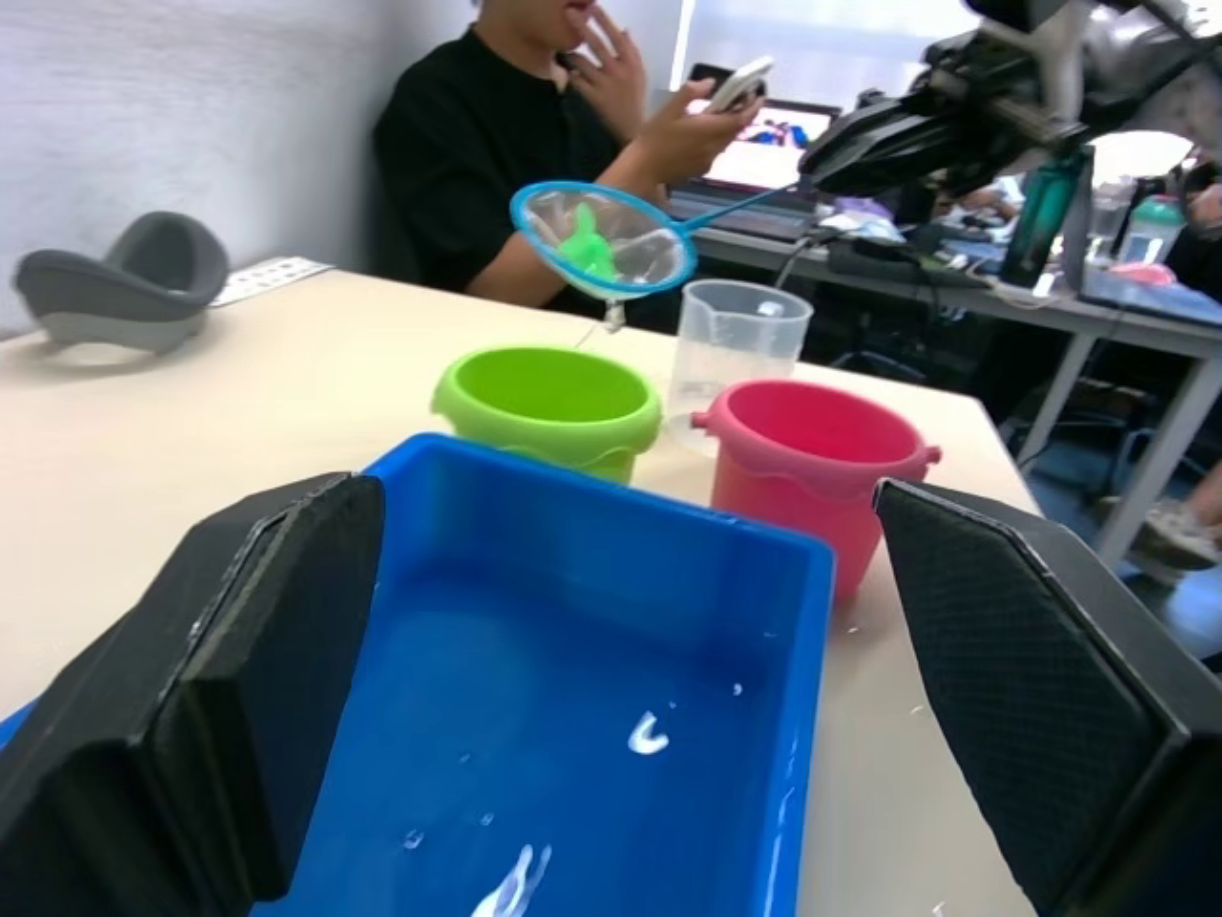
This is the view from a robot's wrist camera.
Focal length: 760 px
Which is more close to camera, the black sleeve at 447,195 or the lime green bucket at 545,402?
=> lime green bucket
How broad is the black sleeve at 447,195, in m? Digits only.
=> 0.136
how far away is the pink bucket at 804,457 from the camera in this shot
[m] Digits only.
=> 0.358
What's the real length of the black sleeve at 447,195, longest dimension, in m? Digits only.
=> 0.246
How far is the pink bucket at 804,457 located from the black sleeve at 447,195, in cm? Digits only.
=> 71.2
